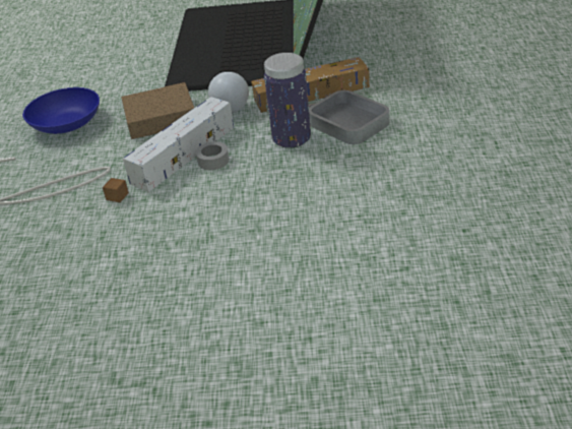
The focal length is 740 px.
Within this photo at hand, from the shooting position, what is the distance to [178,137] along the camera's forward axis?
43.28 inches

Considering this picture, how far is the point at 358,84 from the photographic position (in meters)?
1.247

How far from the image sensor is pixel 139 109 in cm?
121.1

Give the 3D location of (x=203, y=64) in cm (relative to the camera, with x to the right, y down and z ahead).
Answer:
(-15.0, -27.4, 135.7)

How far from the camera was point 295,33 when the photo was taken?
4.536 ft

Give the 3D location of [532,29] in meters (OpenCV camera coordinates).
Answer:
(0.450, -0.337, 1.365)

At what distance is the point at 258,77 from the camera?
1.297 m

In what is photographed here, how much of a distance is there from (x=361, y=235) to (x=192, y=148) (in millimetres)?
319

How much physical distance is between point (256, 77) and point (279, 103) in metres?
0.233

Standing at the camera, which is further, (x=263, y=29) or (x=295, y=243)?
(x=263, y=29)

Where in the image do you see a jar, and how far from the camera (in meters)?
(288,100), 1.077 meters

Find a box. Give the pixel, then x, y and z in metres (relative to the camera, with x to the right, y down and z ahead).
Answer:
(178, 143), at (-0.160, -0.105, 1.098)

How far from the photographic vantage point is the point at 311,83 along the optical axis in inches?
48.04

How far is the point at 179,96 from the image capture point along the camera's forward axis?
123.3 centimetres

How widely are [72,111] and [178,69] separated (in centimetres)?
20.5

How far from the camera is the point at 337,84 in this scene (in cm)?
123.6

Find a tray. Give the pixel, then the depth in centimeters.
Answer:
(348,117), 118.3 centimeters

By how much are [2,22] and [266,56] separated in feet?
2.189
